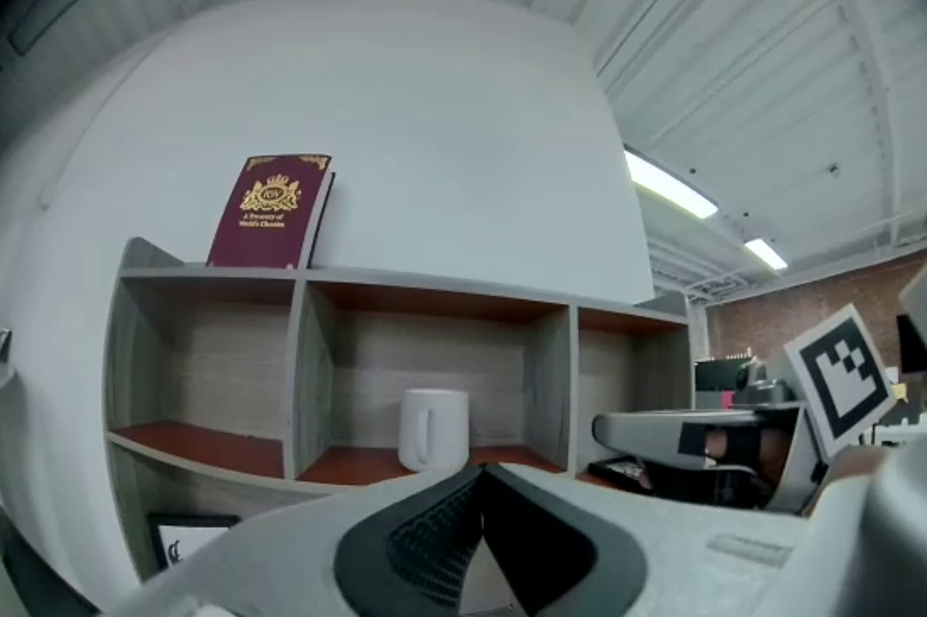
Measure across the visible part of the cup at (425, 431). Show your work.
Actual span ≈ 7.9 cm
Edge pixels: (400, 431), (469, 431)
Span in pixels = 469 - 400 = 69 px
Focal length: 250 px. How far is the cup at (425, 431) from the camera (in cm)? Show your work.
Distance = focal length * actual span / span in pixels = 250 * 7.9 / 69 = 28.6 cm
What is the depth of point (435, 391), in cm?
29.0
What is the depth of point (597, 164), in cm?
54.2
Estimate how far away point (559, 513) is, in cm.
6.4
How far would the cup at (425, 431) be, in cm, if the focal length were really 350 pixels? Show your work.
Distance = focal length * actual span / span in pixels = 350 * 7.9 / 69 = 40.1 cm
